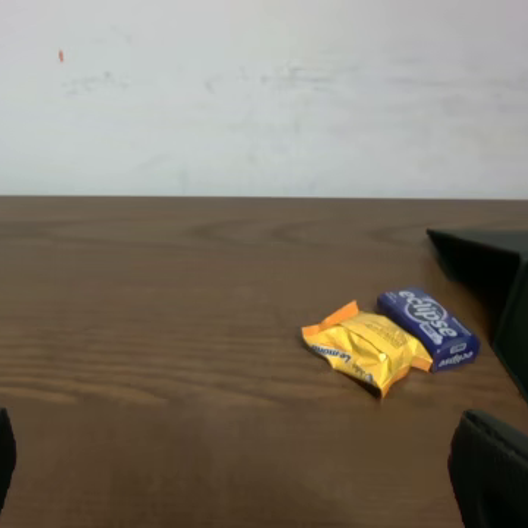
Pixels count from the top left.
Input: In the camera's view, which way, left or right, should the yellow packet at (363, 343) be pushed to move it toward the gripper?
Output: left
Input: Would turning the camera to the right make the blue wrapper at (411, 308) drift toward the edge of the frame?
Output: no
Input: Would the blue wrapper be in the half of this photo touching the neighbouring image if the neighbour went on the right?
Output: yes
